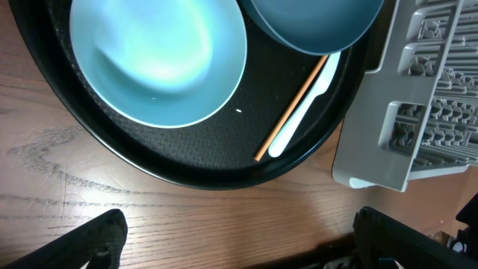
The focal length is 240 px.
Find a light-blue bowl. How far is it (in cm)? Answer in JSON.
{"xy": [160, 49], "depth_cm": 20.5}
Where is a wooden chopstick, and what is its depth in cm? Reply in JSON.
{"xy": [286, 115], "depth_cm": 29.1}
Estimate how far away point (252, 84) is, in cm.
26.2
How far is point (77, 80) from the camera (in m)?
0.179
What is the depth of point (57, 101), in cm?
18.3
